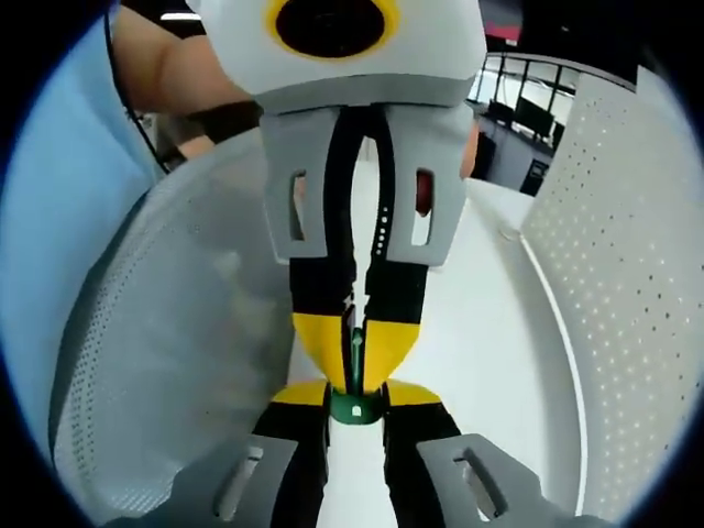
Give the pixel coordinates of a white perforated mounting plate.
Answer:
(633, 275)

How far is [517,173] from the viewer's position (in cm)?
163.1

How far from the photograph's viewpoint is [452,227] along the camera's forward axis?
0.246 ft

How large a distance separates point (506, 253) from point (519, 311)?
123 millimetres

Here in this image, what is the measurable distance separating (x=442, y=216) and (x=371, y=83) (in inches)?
1.99

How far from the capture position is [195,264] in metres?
0.171

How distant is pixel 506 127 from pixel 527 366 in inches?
103.33

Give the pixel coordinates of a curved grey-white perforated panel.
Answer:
(165, 352)

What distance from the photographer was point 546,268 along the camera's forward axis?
1.003ft

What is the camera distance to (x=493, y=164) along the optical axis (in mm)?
1982

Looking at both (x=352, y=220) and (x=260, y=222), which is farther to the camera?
(x=352, y=220)

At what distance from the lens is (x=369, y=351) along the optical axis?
8.9 cm

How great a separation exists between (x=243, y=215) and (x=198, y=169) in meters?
0.074

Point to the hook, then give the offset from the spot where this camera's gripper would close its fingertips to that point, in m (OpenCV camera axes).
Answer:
[355, 408], offset (-0.011, 0.009, -0.031)

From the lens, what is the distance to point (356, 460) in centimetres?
15.8

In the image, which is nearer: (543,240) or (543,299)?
(543,299)

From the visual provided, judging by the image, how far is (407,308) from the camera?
0.270ft

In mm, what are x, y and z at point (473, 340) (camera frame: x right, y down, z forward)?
(139, 81, 244)

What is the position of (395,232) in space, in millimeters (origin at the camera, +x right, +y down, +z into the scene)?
(13, -14, 79)

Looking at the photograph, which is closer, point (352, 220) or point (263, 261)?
point (263, 261)
